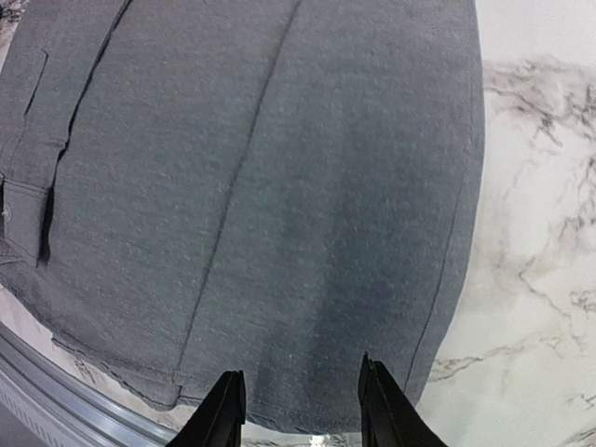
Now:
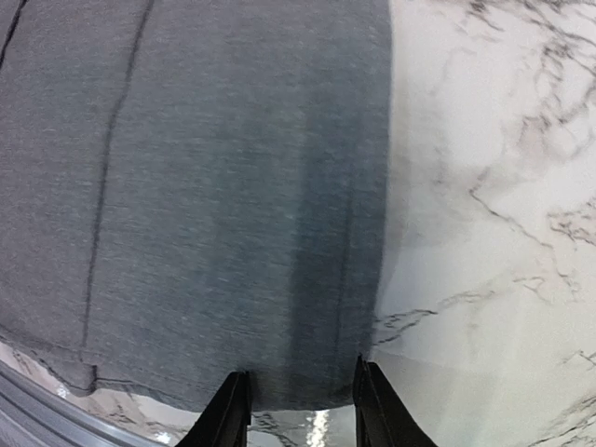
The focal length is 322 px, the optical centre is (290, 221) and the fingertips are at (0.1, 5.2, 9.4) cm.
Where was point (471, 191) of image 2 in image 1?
[520, 273]
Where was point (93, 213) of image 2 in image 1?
[206, 259]
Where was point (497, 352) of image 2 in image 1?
[520, 391]
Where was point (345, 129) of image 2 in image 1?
[440, 224]
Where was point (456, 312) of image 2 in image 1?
[496, 360]
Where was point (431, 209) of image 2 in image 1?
[490, 285]
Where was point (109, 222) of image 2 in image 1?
[221, 268]
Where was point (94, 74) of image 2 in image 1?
[213, 130]
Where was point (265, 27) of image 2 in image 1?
[384, 123]
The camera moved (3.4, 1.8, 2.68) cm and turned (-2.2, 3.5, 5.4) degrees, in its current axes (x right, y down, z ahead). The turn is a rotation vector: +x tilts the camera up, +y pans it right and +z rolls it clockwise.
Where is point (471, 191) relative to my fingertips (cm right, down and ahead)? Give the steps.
In image 1: (520, 273)
Lens distortion: too large to triangulate
Depth by eye ≈ 8.8 cm
Right of the camera ≈ 5.6 cm
Down from the camera ≈ -0.9 cm
Offset = (right, down, depth) - fingertips = (5.6, -0.9, 8.8) - (0.1, 5.2, 9.4) = (5.5, -6.1, -0.6) cm
Is that point where the fingertips would close? no
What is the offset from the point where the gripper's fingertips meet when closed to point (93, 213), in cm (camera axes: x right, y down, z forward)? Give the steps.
In image 1: (206, 259)
Lens distortion: too large to triangulate
Depth by eye ≈ 11.1 cm
Right of the camera ≈ -7.8 cm
Down from the camera ≈ -0.3 cm
Offset = (right, down, depth) - fingertips = (-7.8, -0.3, 11.1) - (0.1, 5.2, 9.4) = (-7.9, -5.5, 1.7) cm
Is that point where the fingertips would close? no
